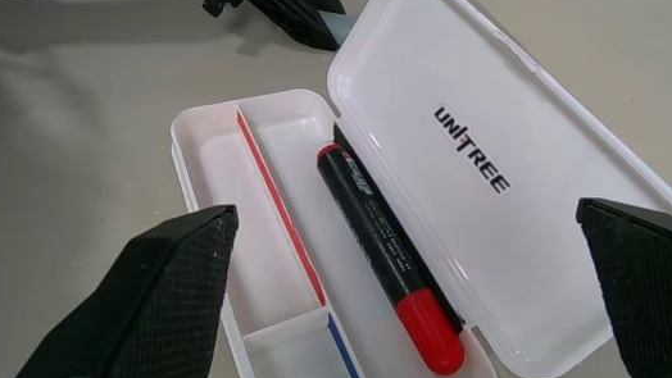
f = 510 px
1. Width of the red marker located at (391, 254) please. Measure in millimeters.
My estimate is 17 mm.
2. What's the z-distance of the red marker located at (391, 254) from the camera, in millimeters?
Roughly 219 mm.
